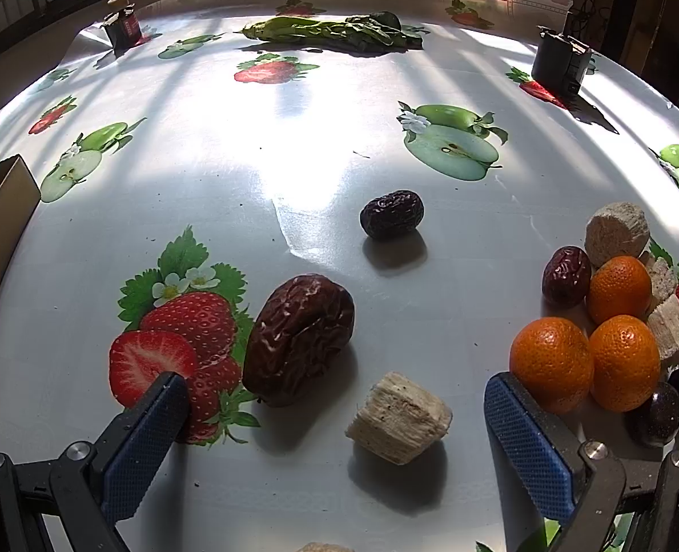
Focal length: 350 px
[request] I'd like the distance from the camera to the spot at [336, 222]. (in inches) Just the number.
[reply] 6.0
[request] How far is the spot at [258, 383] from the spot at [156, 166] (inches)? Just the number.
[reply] 6.1
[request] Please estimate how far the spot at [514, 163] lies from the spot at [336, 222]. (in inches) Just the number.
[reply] 4.7
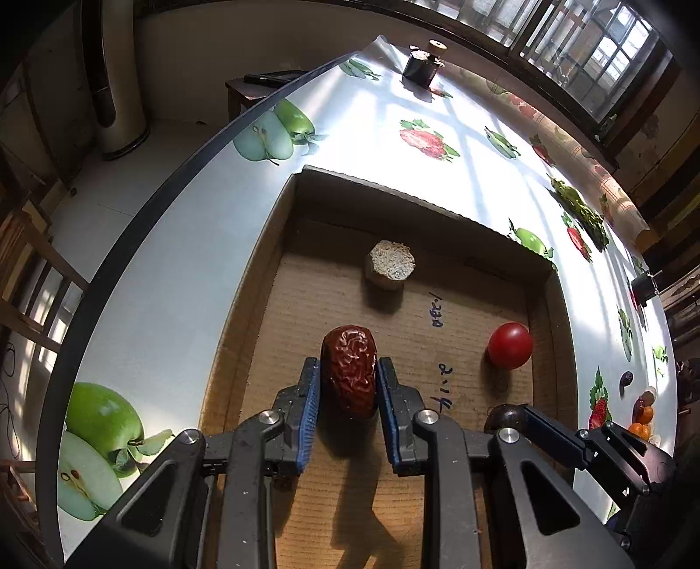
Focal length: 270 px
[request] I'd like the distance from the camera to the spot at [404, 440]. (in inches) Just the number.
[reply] 2.7
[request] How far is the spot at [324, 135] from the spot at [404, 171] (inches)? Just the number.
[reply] 3.1
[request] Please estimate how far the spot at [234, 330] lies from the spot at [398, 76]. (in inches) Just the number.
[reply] 19.5
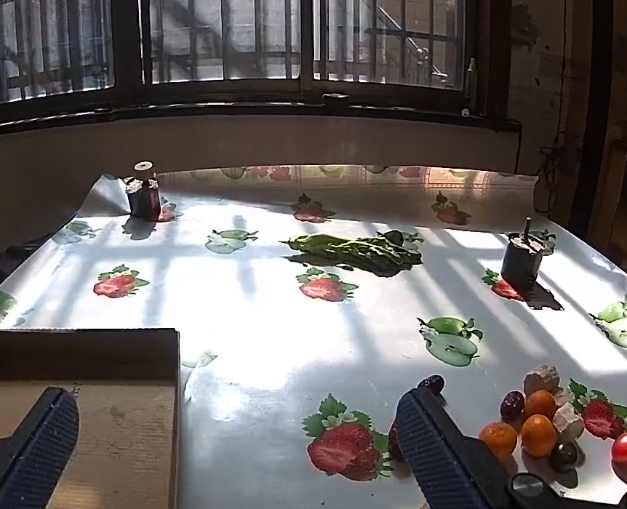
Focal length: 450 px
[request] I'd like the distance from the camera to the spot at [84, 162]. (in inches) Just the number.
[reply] 52.2
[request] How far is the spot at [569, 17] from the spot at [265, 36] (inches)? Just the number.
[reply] 43.9
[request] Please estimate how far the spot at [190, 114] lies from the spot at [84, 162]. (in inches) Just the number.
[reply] 15.8
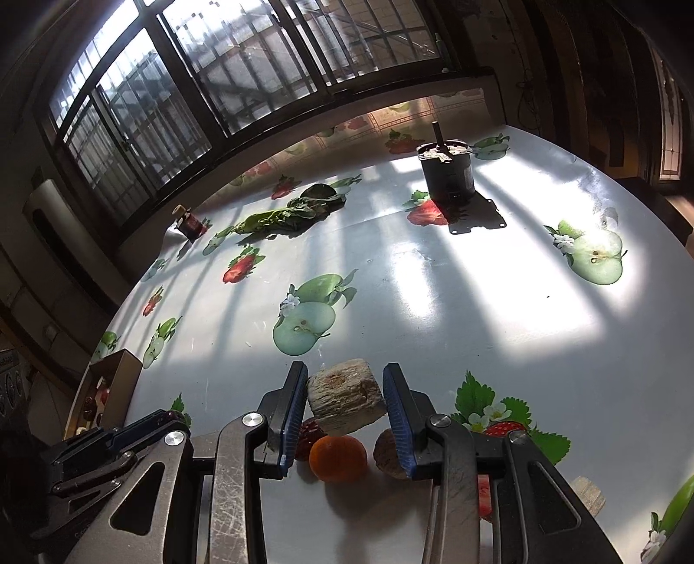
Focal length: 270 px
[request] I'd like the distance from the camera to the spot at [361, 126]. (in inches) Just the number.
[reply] 17.7
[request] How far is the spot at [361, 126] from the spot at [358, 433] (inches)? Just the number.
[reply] 20.7
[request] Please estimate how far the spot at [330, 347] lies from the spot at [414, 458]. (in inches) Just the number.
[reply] 5.4
